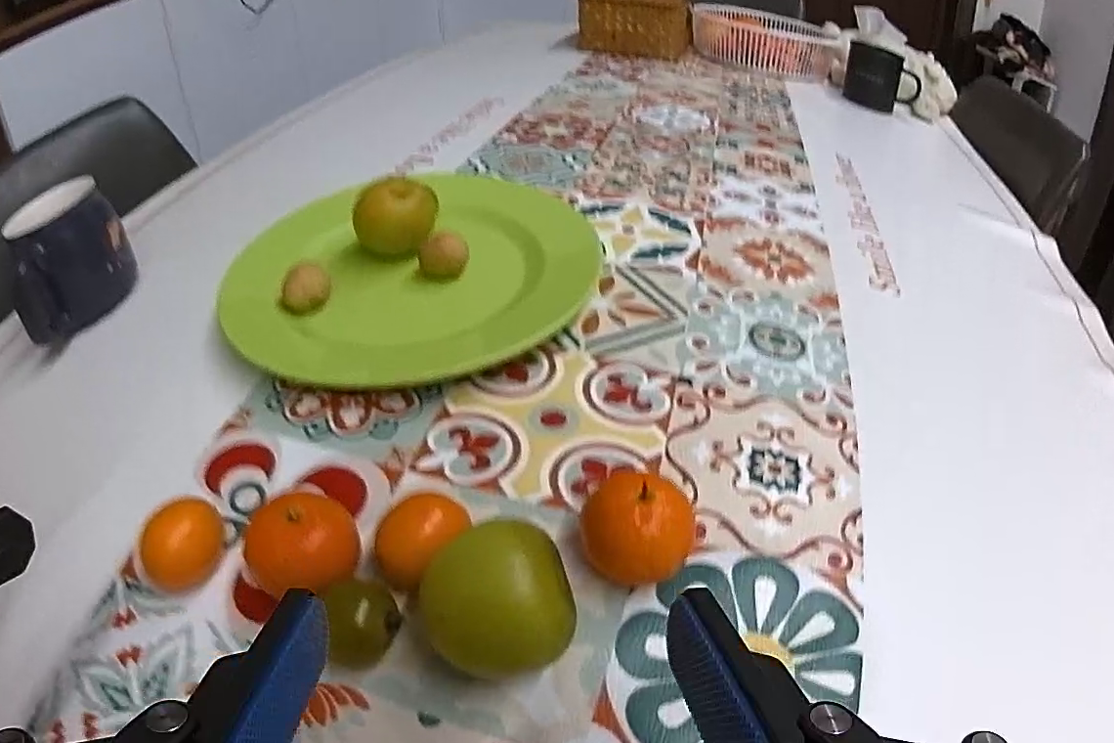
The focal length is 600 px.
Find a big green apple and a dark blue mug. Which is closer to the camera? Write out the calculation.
Big green apple: at (496, 596), depth ≈ 16.1 cm
Dark blue mug: at (69, 269), depth ≈ 31.0 cm
Comparison: 16.1 < 31.0
Closer: big green apple
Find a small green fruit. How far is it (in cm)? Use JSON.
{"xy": [360, 621], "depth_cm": 17.9}
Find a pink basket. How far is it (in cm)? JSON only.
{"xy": [758, 39], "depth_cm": 69.1}
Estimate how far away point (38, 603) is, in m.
0.203
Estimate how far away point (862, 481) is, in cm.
23.0
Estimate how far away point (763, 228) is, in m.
0.380
